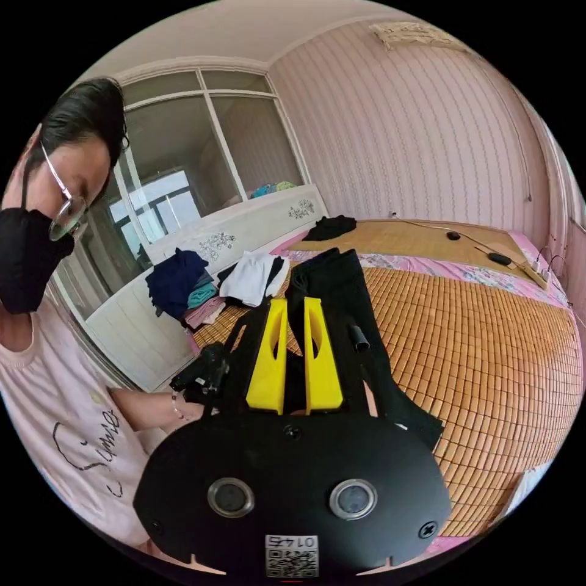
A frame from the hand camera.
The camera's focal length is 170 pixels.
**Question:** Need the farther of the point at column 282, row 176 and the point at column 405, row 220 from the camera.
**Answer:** the point at column 282, row 176

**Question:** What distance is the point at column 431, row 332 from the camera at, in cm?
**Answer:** ~39 cm

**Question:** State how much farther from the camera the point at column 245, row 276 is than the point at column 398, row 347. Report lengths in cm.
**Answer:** ~35 cm

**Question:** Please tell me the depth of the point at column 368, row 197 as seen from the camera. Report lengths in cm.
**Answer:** ~144 cm

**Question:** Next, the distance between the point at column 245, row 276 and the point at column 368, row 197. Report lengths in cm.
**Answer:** ~150 cm

